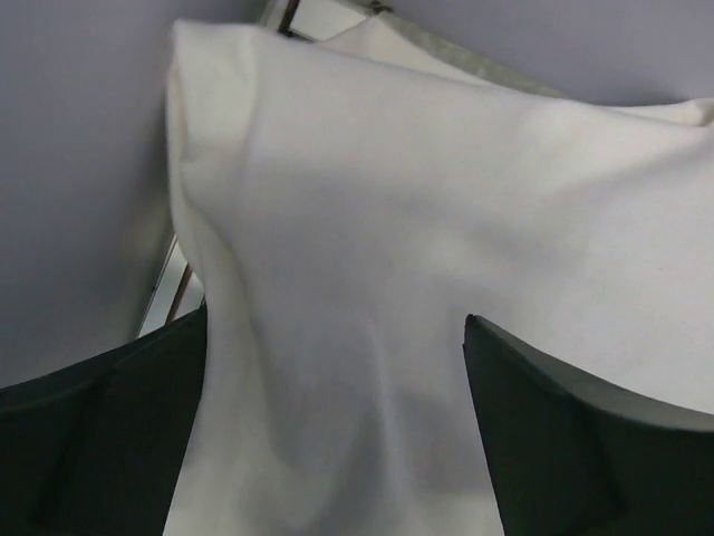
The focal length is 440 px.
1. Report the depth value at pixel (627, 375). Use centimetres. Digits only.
19.6
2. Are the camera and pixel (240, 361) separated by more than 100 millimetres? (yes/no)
Yes
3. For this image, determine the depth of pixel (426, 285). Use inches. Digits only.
7.3
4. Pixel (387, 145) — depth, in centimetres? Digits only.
18.4
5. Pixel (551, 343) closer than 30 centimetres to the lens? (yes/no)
Yes
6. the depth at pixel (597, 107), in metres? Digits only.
0.194
